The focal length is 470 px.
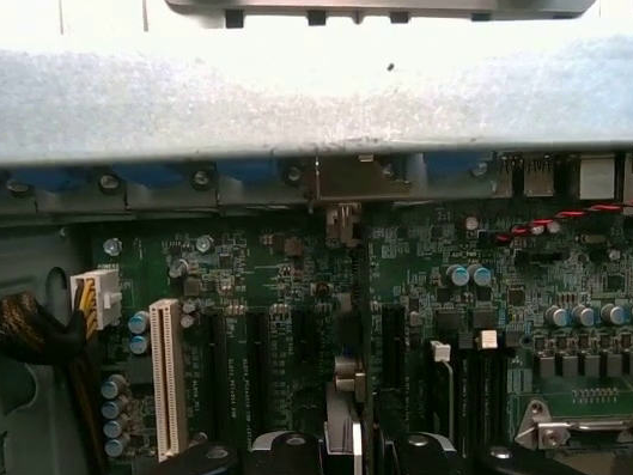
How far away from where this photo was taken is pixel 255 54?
6.2 cm

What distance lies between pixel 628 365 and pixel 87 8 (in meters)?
0.30

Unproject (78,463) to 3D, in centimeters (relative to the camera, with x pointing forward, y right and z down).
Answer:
(20.6, -10.6, 10.1)

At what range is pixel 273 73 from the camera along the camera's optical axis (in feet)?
0.20

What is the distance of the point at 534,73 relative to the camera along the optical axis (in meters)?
0.06

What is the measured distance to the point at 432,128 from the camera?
63mm

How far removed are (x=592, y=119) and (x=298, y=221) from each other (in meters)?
0.16

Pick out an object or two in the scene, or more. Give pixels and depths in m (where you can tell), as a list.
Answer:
- motherboard (299, 285): 0.215 m
- processor socket (600, 421): 0.215 m
- gpu (345, 433)

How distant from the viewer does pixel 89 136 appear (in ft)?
0.21

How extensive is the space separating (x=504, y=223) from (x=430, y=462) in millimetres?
141

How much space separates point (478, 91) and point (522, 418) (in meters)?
0.20

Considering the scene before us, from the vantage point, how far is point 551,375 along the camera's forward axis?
0.21 metres

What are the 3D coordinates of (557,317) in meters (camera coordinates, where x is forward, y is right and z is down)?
(0.207, 0.107, 0.036)

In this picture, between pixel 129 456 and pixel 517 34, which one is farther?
pixel 129 456

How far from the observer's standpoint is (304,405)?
21.5 cm

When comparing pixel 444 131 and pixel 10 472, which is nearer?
pixel 444 131

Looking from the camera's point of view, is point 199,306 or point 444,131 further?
point 199,306

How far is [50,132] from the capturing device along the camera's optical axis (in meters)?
0.06
